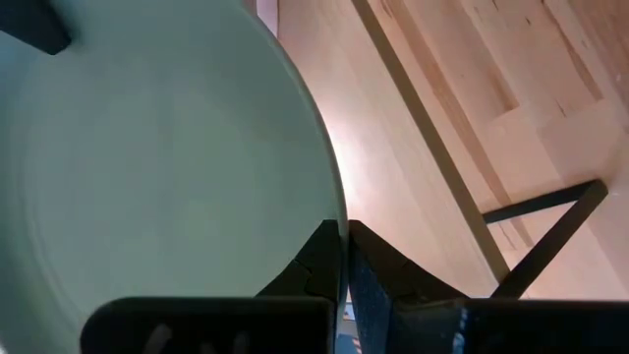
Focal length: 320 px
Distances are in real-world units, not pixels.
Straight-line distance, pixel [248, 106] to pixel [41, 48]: 101 millimeters.
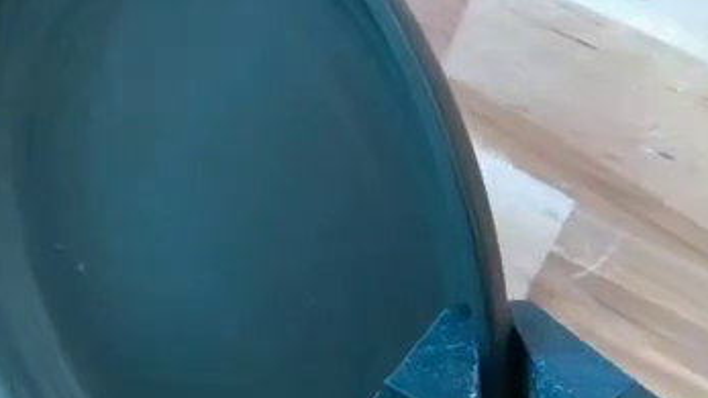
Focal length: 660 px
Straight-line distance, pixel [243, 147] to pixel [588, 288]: 93 millimeters.
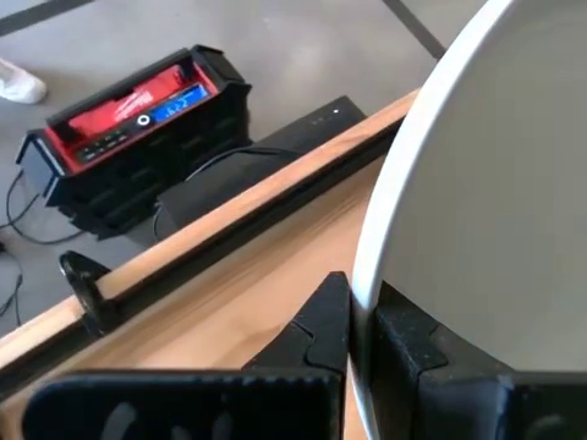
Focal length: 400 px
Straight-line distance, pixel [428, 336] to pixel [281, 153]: 767 millimeters.
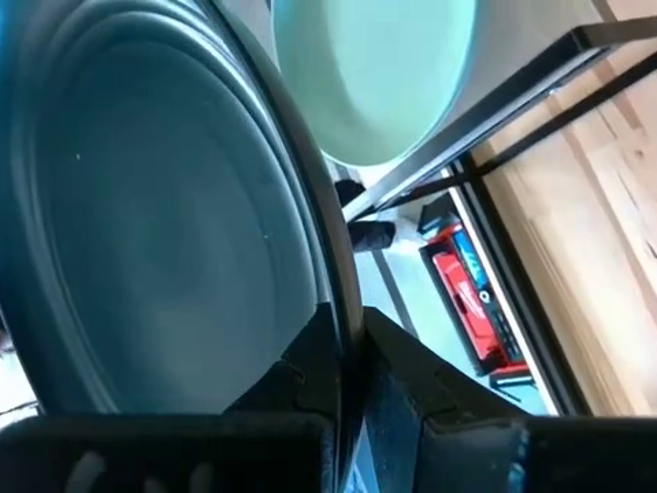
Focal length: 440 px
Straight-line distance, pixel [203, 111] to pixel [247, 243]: 42 millimeters.
